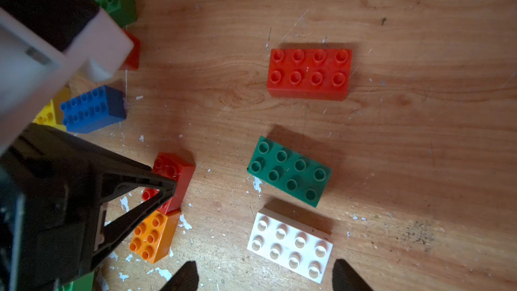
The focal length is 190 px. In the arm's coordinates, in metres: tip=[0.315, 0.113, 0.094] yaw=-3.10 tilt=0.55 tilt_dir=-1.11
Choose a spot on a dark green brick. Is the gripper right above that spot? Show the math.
Dark green brick: at (291, 171)
Spot straight below the gripper: (285, 234)
Offset right in the picture ≈ 0.005 m
Offset up in the picture ≈ 0.046 m
Picture right, in the arm's axes = (cos(yaw), sin(yaw)) = (cos(-3.10), sin(-3.10)) = (-0.999, -0.042)
Picture up, in the arm's axes = (-sin(yaw), cos(yaw)) = (0.042, -0.999)
Move = offset right * picture right + offset up * picture up = 0.005 * (-0.999, -0.042) + 0.046 * (0.042, -0.999) = (-0.003, -0.046) m
New position = tip + move = (0.315, 0.113) + (-0.003, -0.046) = (0.312, 0.067) m
Length of the move = sqrt((-0.003)^2 + (-0.046)^2) = 0.046 m
Lined up (within 0.02 m)? 0.046 >= 0.02, so no
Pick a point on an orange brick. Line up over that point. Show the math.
Orange brick: at (153, 233)
Spot straight below the gripper: (285, 234)
Offset right in the picture ≈ -0.132 m
Offset up in the picture ≈ -0.012 m
Picture right, in the arm's axes = (cos(yaw), sin(yaw)) = (cos(-3.10), sin(-3.10)) = (-0.999, -0.042)
Picture up, in the arm's axes = (-sin(yaw), cos(yaw)) = (0.042, -0.999)
Move = offset right * picture right + offset up * picture up = -0.132 * (-0.999, -0.042) + (-0.012) * (0.042, -0.999) = (0.131, 0.018) m
New position = tip + move = (0.315, 0.113) + (0.131, 0.018) = (0.446, 0.131) m
Length of the move = sqrt(0.131^2 + 0.018^2) = 0.132 m
Lined up to begin with (within 0.02 m)? 0.132 >= 0.02, so no
